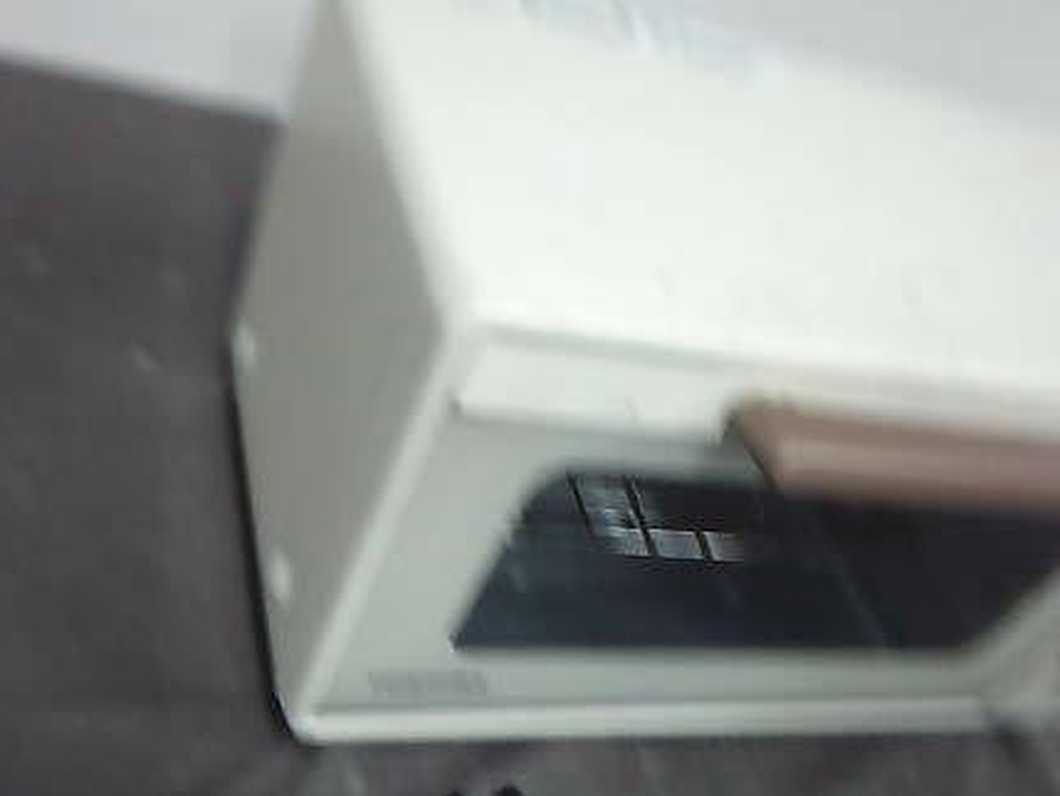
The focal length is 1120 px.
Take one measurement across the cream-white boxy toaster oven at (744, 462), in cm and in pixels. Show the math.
Real size ≈ 26.1 cm
Endpoints: (744, 45), (744, 730)
Apparent size = 730 − 45 = 685 px
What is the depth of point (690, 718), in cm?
43.1
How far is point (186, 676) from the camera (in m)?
0.40
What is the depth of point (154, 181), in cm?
60.6
